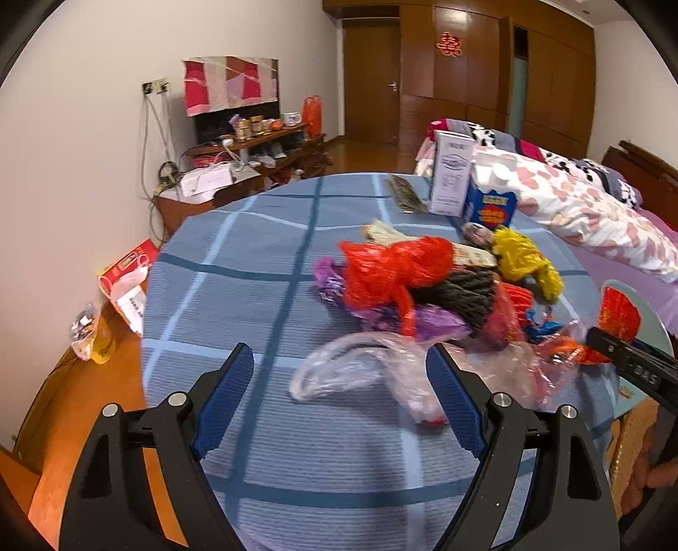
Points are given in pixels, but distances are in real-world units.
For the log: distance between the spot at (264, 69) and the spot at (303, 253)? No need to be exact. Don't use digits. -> One hundred ninety-three centimetres.
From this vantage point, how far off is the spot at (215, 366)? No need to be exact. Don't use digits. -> Eighteen centimetres.
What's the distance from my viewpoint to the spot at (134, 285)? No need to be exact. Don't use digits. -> Eighty-three centimetres.
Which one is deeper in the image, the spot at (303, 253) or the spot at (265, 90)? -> The spot at (265, 90).
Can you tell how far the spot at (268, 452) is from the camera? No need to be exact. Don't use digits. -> Thirteen centimetres.
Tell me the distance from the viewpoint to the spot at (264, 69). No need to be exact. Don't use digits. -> One hundred forty centimetres.
